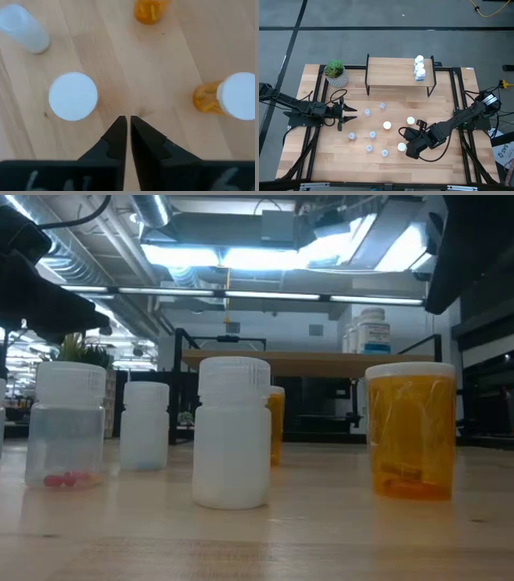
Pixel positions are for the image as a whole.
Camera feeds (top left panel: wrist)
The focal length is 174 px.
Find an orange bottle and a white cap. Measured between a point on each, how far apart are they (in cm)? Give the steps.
Orange bottle: pixel (234, 96), depth ~ 15.7 cm
White cap: pixel (73, 95), depth ~ 15.4 cm
Gap in the image plane ~ 14.6 cm
Depth gap = 15.7 - 15.4 = 0.3 cm
Total distance = sqrt(gap in the image plane**2 + depth gap**2) = sqrt(14.6**2 + 0.3**2) = 14.6 cm
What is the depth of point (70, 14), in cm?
22.9
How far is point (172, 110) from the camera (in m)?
0.22
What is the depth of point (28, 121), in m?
0.22
